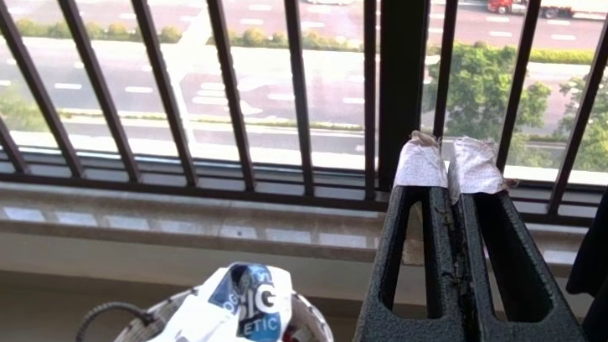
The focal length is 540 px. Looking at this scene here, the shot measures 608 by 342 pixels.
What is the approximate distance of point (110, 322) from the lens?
1.32m

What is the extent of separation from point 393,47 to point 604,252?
19.19 inches

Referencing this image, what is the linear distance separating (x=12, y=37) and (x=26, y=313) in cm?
65.7

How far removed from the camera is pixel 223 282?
0.83 metres

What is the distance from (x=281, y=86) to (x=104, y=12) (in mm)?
321

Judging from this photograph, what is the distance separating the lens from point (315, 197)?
44.87 inches

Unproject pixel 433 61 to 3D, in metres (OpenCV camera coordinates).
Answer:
(0.228, -0.192, 0.930)

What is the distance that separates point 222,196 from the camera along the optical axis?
1206 mm

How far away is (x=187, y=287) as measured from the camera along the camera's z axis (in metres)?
1.34

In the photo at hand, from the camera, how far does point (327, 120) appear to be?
1088 millimetres

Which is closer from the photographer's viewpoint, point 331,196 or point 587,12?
point 587,12

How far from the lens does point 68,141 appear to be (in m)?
1.20

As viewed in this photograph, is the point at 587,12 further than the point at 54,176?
No

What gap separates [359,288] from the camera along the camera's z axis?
1228 millimetres

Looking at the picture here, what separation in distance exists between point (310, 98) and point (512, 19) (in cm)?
40.2

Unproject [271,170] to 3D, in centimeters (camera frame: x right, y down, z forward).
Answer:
(-6.3, 0.0, 117.3)

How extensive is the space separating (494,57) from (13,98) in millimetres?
950

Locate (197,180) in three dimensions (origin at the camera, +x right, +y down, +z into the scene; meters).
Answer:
(-0.216, 0.021, 1.184)

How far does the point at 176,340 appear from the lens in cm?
76.5

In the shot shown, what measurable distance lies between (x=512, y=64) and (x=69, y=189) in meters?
0.97
